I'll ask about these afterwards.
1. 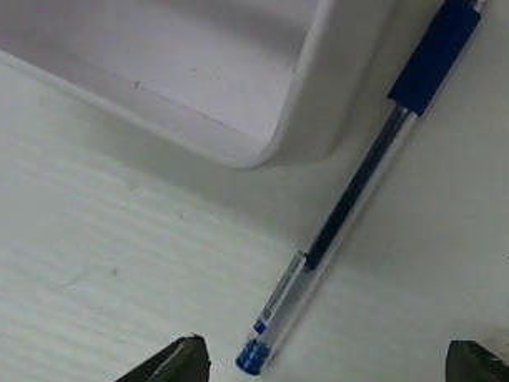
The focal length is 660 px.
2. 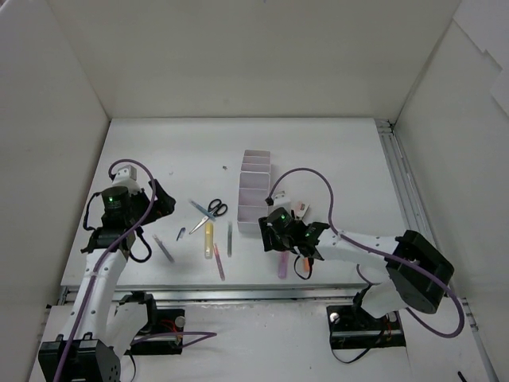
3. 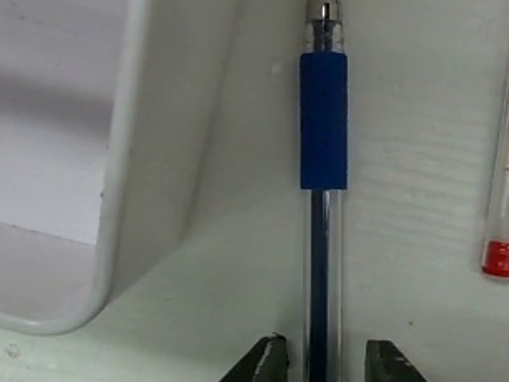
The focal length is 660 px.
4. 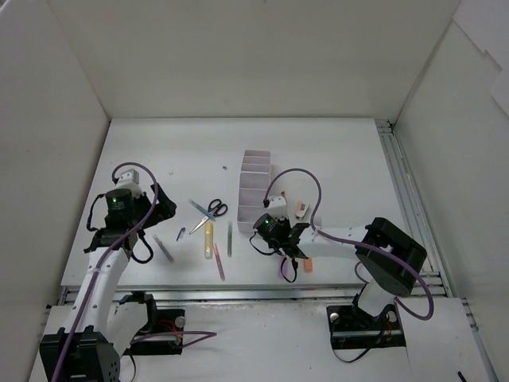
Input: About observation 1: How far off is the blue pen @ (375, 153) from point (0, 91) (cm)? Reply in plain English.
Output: Somewhere around 10.9 cm.
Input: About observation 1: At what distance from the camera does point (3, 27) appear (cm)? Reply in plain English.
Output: I'd estimate 17.1 cm.
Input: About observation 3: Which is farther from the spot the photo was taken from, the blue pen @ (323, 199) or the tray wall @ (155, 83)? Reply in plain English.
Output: The blue pen is deeper.
